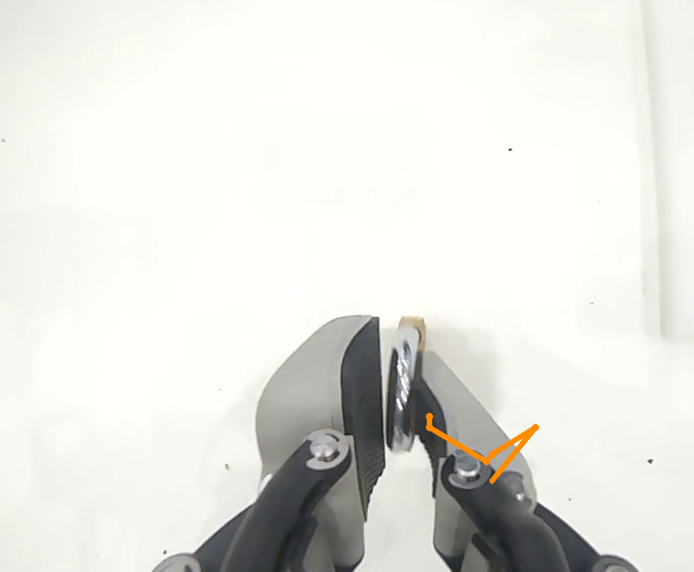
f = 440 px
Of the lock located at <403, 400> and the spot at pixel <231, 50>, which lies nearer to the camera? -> lock located at <403, 400>
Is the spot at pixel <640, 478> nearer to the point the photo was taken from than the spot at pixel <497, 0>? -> Yes
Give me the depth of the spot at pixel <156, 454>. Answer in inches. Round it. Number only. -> 7
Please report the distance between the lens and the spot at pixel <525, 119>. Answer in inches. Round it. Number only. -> 7
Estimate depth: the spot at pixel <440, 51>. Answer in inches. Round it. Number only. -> 7
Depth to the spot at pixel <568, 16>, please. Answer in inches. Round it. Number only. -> 7
